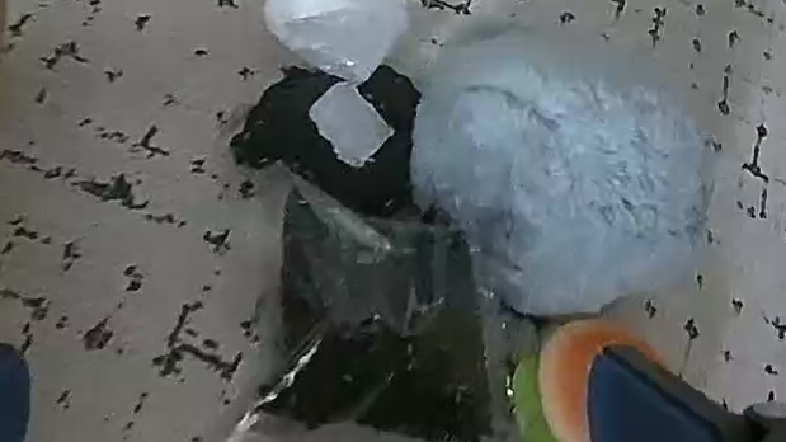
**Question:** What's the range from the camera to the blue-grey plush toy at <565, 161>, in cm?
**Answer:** 24.1

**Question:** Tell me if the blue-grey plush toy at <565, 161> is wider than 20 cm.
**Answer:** no

